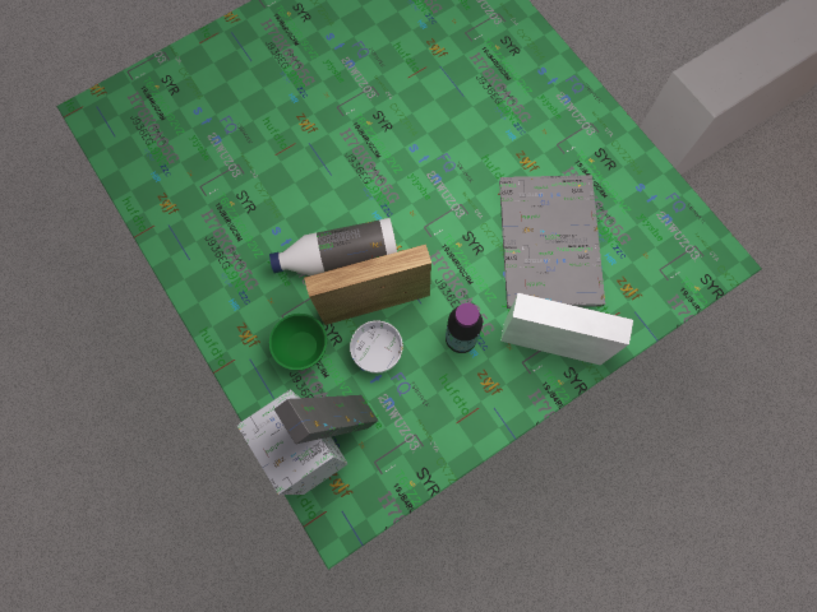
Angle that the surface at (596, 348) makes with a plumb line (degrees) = 0
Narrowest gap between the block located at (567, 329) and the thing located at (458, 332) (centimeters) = 3
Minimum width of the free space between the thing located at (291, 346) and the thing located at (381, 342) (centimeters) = 3
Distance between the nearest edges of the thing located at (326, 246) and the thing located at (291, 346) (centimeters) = 6
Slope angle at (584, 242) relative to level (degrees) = 0
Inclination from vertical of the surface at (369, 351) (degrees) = 90
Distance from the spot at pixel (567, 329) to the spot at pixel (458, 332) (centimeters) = 14
